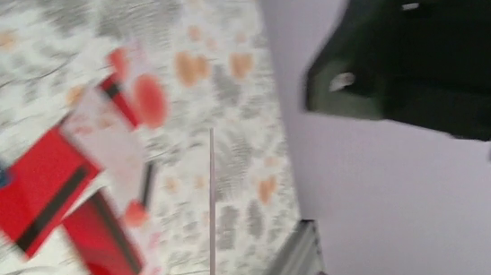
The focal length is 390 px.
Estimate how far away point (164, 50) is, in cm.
41.5
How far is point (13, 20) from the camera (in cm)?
26.4
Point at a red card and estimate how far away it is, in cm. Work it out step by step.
Location: (52, 173)
Endpoints: (14, 164), (64, 214)
Size in pixels = sqrt((64 - 14)**2 + (214 - 164)**2) = 71 px
Physical size ~ 5.1 cm
Depth = focal length * physical size / size in pixels = 390 * 5.1 / 71 = 28.0 cm
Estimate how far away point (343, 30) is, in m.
0.143
